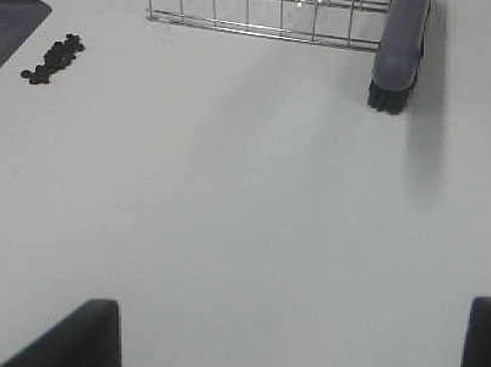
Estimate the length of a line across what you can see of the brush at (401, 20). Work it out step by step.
Physical size ≈ 3.2 cm
Endpoints: (387, 17), (423, 26)
Size in pixels = √((423 - 387)² + (26 - 17)²) = 37 px
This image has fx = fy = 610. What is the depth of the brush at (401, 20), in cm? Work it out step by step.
Depth = focal length × physical size / size in pixels = 610 × 3.2 / 37 = 52.8 cm
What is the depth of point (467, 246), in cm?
45.2
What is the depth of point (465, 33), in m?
0.654
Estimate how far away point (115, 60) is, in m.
0.604
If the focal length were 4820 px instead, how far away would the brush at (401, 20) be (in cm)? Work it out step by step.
Depth = focal length × physical size / size in pixels = 4820 × 3.2 / 37 = 416.9 cm
